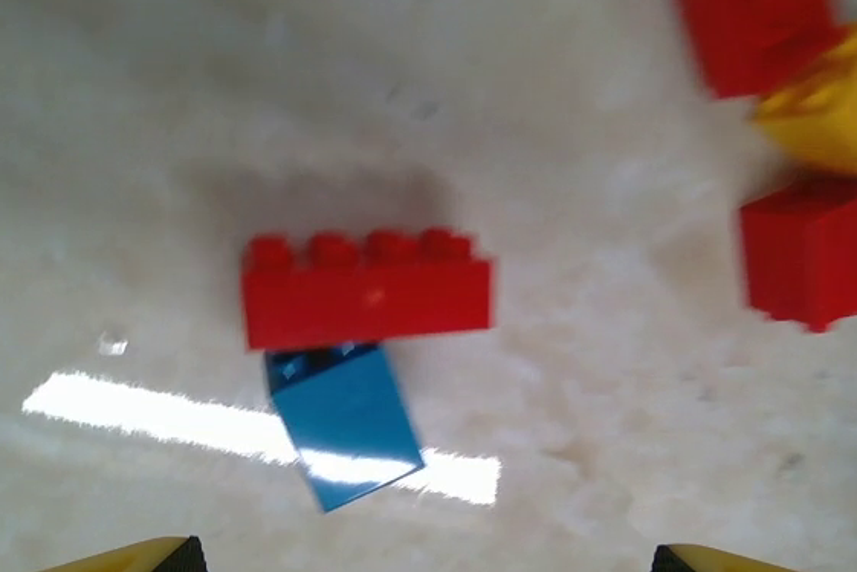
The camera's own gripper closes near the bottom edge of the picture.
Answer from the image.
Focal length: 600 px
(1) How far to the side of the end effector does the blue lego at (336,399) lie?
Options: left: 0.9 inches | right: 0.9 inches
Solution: left: 0.9 inches
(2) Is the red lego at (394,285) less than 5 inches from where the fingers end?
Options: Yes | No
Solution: Yes
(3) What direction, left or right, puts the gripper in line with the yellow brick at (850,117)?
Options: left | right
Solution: right
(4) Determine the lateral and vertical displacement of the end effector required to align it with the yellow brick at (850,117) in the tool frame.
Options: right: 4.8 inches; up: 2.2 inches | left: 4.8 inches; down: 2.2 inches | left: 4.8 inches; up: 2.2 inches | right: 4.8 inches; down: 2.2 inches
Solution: right: 4.8 inches; up: 2.2 inches
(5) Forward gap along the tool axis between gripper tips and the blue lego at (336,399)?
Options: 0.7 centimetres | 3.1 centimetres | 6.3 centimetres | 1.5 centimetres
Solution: 6.3 centimetres
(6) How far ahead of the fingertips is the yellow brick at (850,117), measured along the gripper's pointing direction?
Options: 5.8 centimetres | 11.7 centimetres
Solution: 11.7 centimetres
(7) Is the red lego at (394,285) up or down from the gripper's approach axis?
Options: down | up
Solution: up
